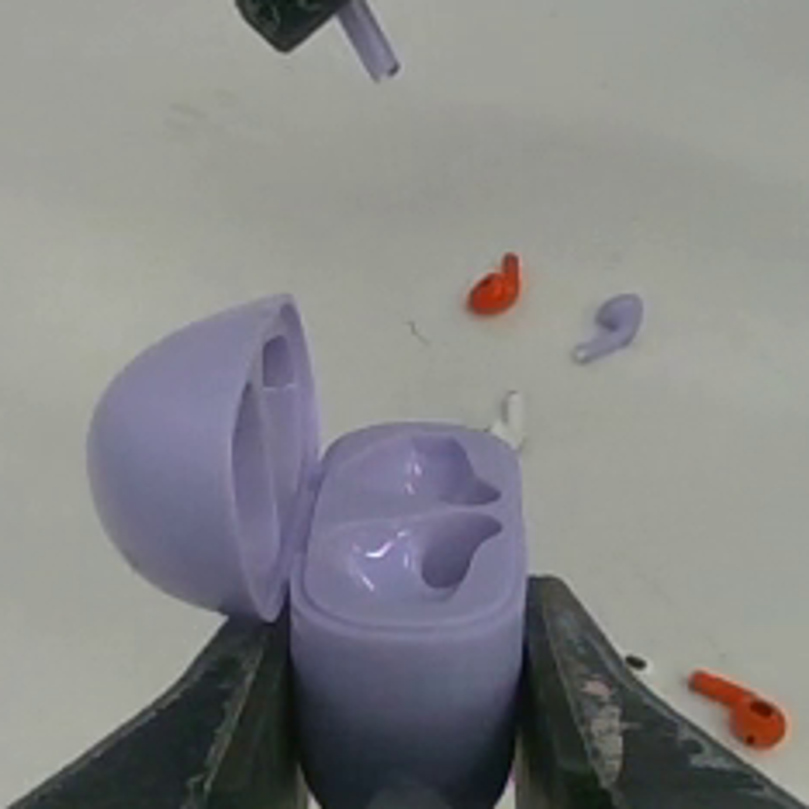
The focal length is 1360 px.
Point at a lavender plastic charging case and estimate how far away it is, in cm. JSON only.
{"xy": [385, 537], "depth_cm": 11.8}
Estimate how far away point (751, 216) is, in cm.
52.7
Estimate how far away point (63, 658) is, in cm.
41.1
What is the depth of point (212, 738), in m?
0.099
